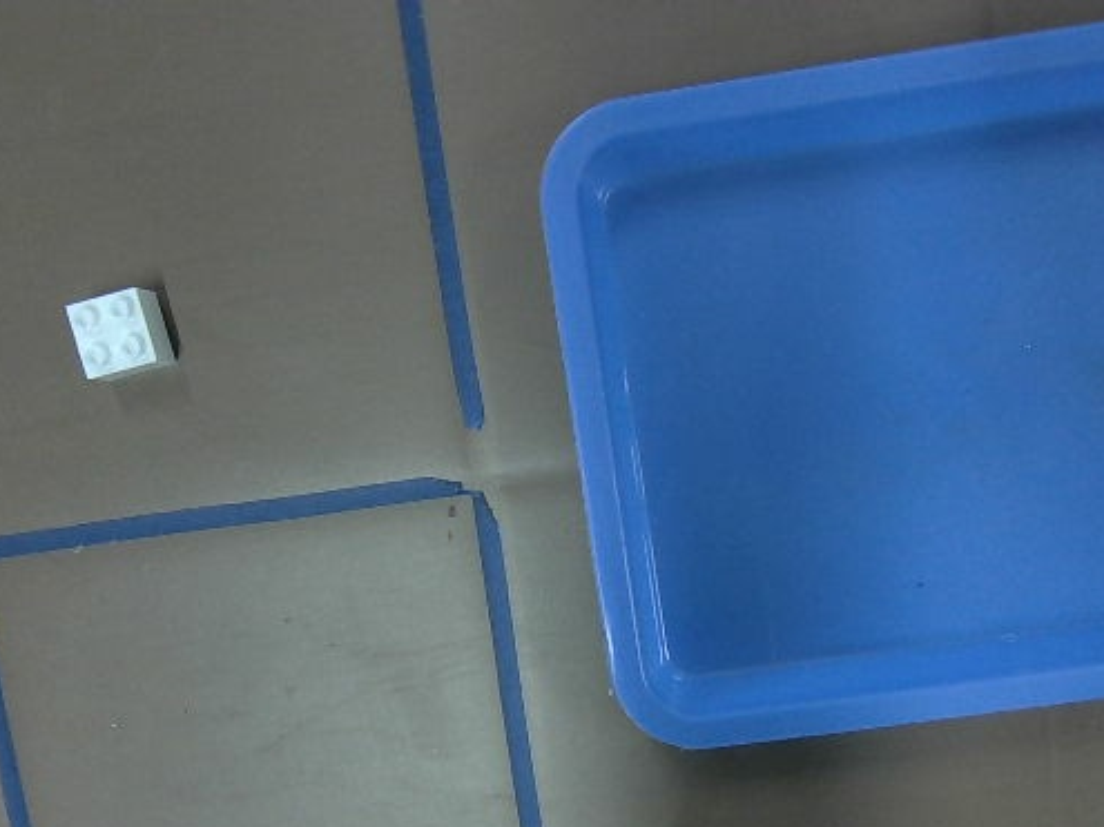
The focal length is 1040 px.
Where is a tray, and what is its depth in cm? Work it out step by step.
Position in the image: (931, 328)
Edge pixels: (915, 54), (1006, 707)
Span in pixels = √((1006 - 915)² + (707 - 54)²) = 659 px
Physical span ≈ 26.1 cm
Distance = focal length · physical span / span in pixels = 1040 · 26.1 / 659 = 41.2 cm
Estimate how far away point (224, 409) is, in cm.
45.4
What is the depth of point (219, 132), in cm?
43.3
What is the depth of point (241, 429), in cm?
45.6
